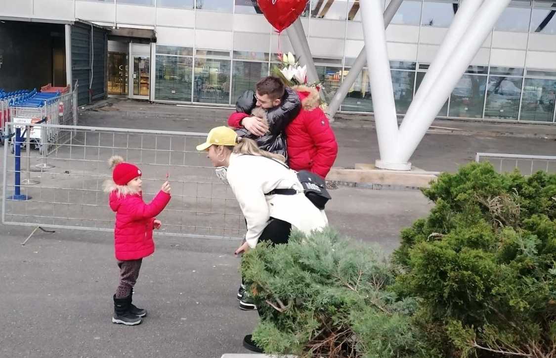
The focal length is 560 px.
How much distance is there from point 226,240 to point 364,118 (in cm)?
1831

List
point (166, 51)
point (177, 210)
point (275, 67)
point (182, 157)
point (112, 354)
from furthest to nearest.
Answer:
point (166, 51) → point (182, 157) → point (177, 210) → point (275, 67) → point (112, 354)

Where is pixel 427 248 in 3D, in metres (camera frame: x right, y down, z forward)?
(0.51, 0.24, 1.92)

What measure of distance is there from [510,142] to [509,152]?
9.20 feet

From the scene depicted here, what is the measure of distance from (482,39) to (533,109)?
1728 centimetres

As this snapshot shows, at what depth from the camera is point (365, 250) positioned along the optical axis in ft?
9.51

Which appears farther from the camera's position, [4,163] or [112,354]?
[4,163]

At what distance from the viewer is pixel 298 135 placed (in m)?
4.63

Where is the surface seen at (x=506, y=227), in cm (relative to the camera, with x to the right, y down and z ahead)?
(106, 23, 259)

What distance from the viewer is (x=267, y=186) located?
12.1 feet

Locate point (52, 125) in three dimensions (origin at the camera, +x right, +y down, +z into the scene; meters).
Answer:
(-2.76, -0.65, 6.85)

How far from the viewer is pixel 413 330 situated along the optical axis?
2.21 metres

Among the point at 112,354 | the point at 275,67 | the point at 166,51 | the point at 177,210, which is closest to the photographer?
the point at 112,354

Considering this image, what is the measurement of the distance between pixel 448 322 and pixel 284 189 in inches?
75.0

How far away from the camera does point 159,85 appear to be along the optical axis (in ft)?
84.8

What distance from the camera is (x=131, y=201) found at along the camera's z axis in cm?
452

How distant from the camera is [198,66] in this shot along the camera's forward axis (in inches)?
1005

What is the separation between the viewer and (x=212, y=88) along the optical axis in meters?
25.8

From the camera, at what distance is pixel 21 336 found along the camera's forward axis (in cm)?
434

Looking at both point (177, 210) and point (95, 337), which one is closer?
point (95, 337)

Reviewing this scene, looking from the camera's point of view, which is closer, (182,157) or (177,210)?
(177,210)

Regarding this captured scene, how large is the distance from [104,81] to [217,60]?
5.11 meters

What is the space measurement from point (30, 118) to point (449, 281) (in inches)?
492
